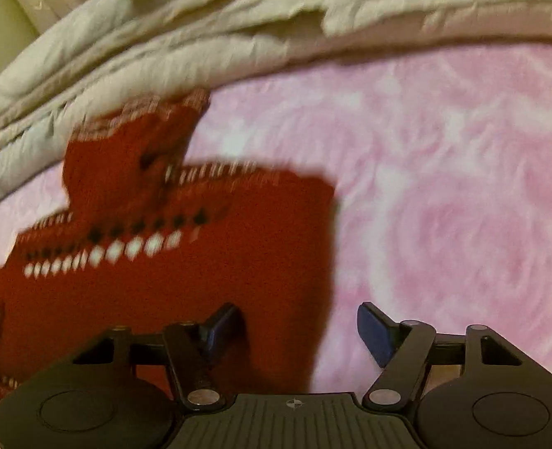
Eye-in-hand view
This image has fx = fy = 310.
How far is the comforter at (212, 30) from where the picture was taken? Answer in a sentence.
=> The comforter at (212, 30) has a depth from the camera of 0.285 meters.
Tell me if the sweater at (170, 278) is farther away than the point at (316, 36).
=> Nope.
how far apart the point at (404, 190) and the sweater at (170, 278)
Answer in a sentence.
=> The distance of the point at (404, 190) from the sweater at (170, 278) is about 0.162 meters.
